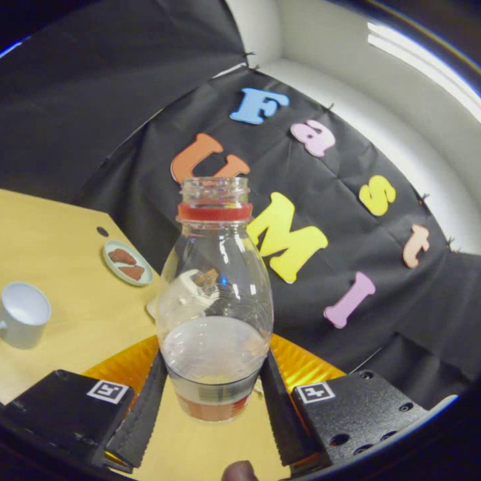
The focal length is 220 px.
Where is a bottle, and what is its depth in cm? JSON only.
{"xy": [214, 299], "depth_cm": 8.8}
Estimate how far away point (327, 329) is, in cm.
82.8
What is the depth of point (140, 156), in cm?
93.0
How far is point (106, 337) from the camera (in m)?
0.408
